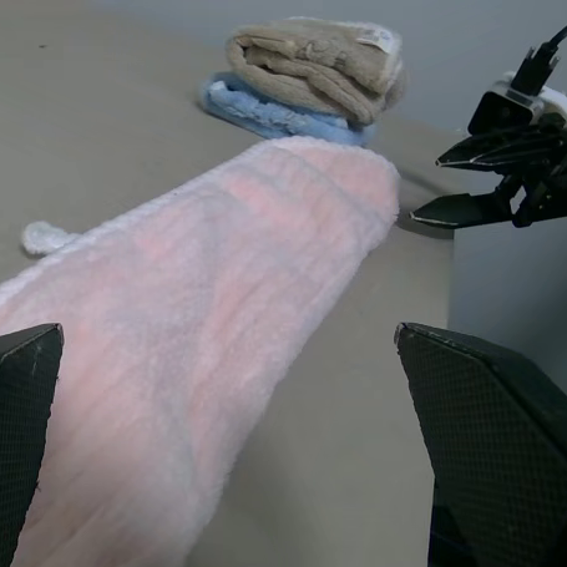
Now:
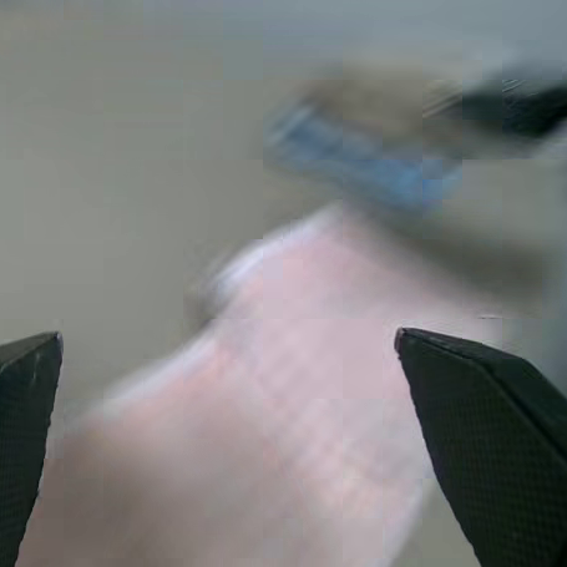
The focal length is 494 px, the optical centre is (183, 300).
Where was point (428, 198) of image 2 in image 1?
hidden
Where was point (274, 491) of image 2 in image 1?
[218, 344]
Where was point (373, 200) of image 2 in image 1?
hidden
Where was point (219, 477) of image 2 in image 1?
[166, 334]
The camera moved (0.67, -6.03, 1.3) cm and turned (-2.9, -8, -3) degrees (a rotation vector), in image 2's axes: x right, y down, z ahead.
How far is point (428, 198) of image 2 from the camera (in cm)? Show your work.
Same point in image 1: hidden, so can't triangulate
Estimated depth ≈ 39.1 cm
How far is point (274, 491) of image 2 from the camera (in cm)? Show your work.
Same point in image 1: (218, 344)
Lens distortion: small
Corrected for the turn = (218, 344) rotated by (2.9, 8, 3) degrees = (286, 323)
Disparity in y = 323 − 491 = -168 px
Pixels from centre = 323 − 300 = 23 px
Depth = (focal length × move down − pixels from centre × move ahead) / disparity = (494 × (-6.03) − 23 × 1.3) / (-168) = (-2978.82 − 29.9) / (-168) = -3008.72 / (-168) = 17.9 cm
